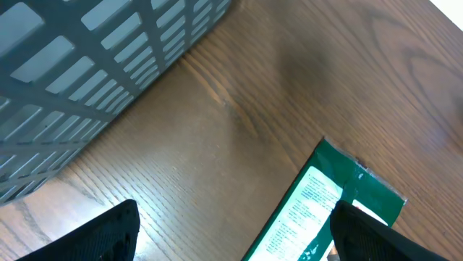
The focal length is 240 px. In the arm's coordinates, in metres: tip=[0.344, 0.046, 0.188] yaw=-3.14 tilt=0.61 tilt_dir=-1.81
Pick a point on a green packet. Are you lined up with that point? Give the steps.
Green packet: pixel (318, 199)
Going straight down, the gripper lands at: (206, 179)
Error right in the picture ≈ 0.139 m
Error up in the picture ≈ -0.025 m
Picture right, in the arm's axes = (cos(yaw), sin(yaw)) = (cos(-3.14), sin(-3.14)) = (-1.000, -0.002)
Picture up, in the arm's axes = (-sin(yaw), cos(yaw)) = (0.002, -1.000)
Move = error right · picture right + error up · picture up = 0.139 · (-1.000, -0.002) + (-0.025) · (0.002, -1.000) = (-0.139, 0.025) m
Target = tip + move = (0.344, 0.046) + (-0.139, 0.025) = (0.205, 0.071) m
Distance to move = √((-0.139)² + 0.025²) = 0.141 m
Lined up (within 0.02 m)? 0.141 ≥ 0.02, so no
